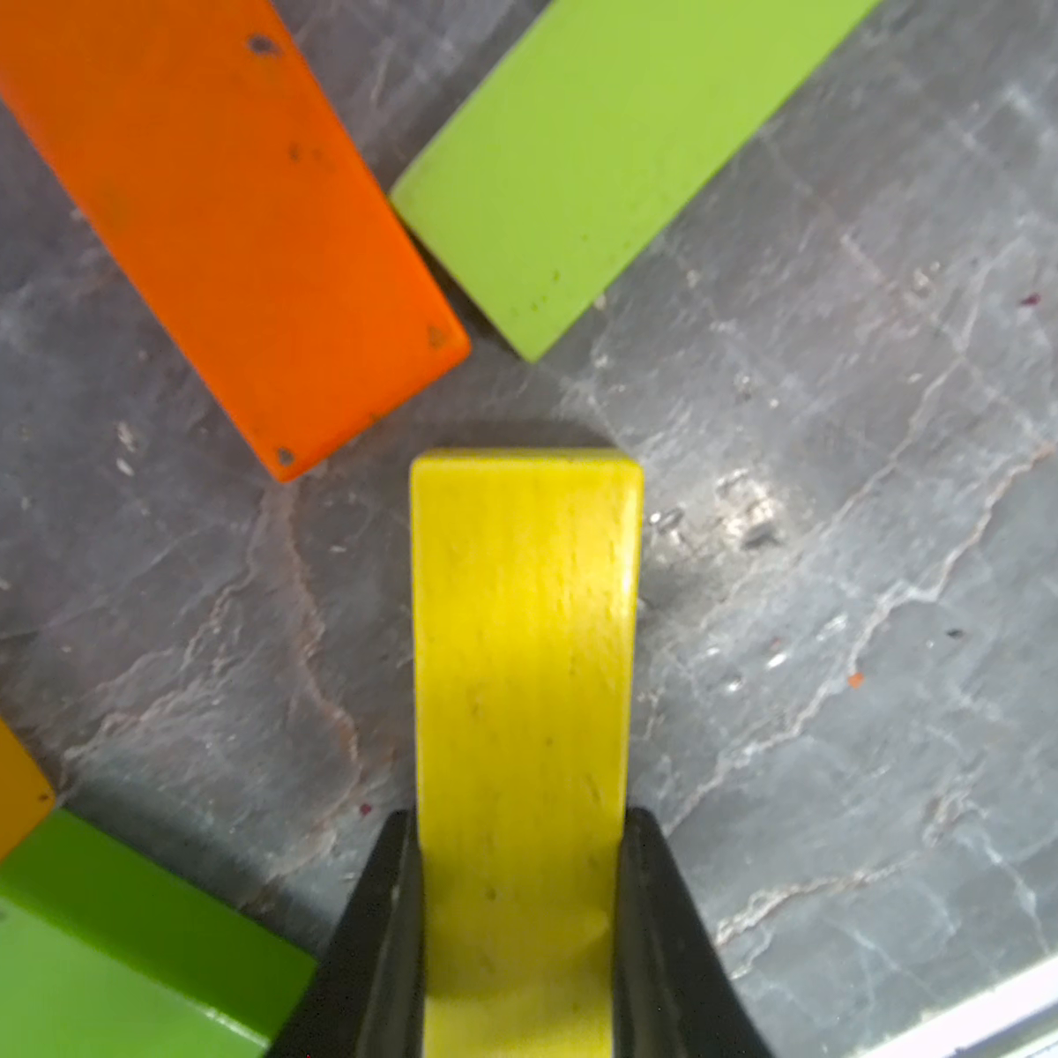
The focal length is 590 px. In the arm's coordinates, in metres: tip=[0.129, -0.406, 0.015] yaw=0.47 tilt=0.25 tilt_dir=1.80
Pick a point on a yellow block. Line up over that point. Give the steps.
Yellow block: at (523, 623)
Spot straight below the gripper: (515, 847)
Offset right in the picture ≈ 0.000 m
Offset up in the picture ≈ 0.040 m
Picture right, in the arm's axes = (cos(yaw), sin(yaw)) = (cos(0.47), sin(0.47)) = (0.892, 0.453)
Picture up, in the arm's axes = (-sin(yaw), cos(yaw)) = (-0.453, 0.892)
Move = offset right * picture right + offset up * picture up = 0.000 * (0.892, 0.453) + 0.040 * (-0.453, 0.892) = (-0.018, 0.036) m
New position = tip + move = (0.129, -0.406) + (-0.018, 0.036) = (0.111, -0.370) m
Length of the move = sqrt((-0.018)^2 + 0.036^2) = 0.040 m
Lined up before moving (within 0.02 m)? 0.040 >= 0.02, so no
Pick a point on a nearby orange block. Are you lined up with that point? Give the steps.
Nearby orange block: at (210, 209)
Spot straight below the gripper: (515, 847)
Offset right in the picture ≈ -0.033 m
Offset up in the picture ≈ 0.086 m
Picture right, in the arm's axes = (cos(yaw), sin(yaw)) = (cos(0.47), sin(0.47)) = (0.892, 0.453)
Picture up, in the arm's axes = (-sin(yaw), cos(yaw)) = (-0.453, 0.892)
Move = offset right * picture right + offset up * picture up = -0.033 * (0.892, 0.453) + 0.086 * (-0.453, 0.892) = (-0.068, 0.062) m
New position = tip + move = (0.129, -0.406) + (-0.068, 0.062) = (0.061, -0.344) m
Length of the move = sqrt((-0.068)^2 + 0.062^2) = 0.092 m
Lined up (within 0.02 m)? 0.092 >= 0.02, so no
